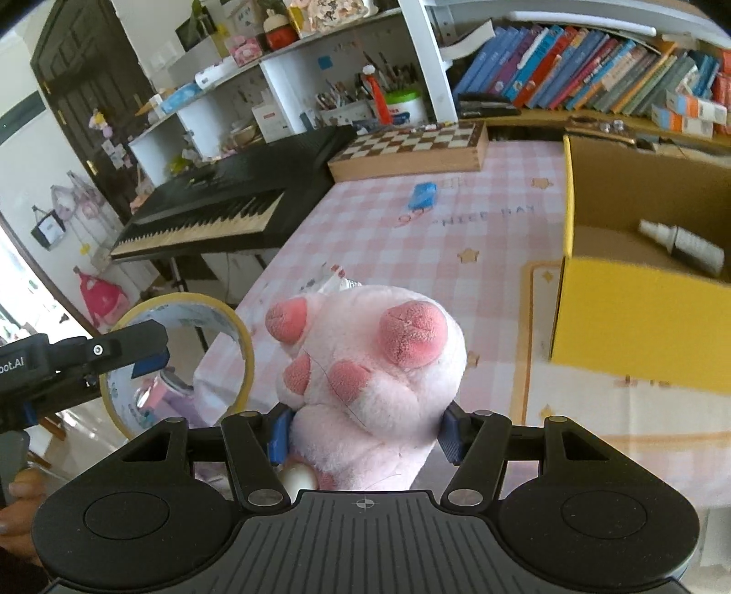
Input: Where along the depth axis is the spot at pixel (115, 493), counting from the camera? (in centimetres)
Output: 4.6 centimetres or so.
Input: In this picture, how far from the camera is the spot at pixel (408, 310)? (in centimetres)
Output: Around 10.2 centimetres.
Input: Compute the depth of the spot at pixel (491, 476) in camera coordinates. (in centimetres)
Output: The depth is 6.1 centimetres.
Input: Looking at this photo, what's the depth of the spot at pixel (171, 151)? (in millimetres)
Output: The camera is 1172 millimetres from the spot at pixel (171, 151).
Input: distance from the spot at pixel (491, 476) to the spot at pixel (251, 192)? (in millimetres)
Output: Estimated: 764 millimetres.
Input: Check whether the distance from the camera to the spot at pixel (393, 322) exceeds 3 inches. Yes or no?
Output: yes
